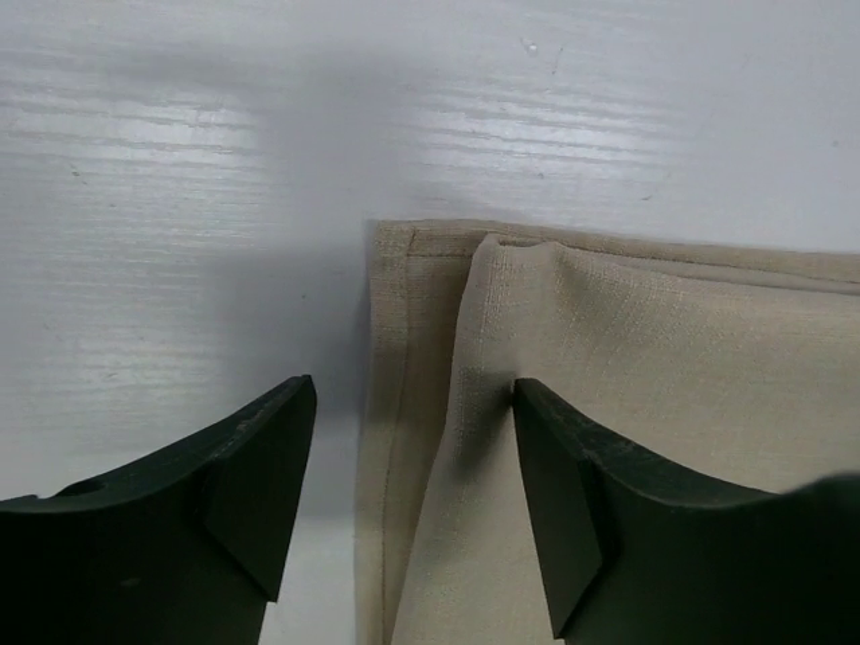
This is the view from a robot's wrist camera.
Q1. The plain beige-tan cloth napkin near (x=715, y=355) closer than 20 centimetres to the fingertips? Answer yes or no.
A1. yes

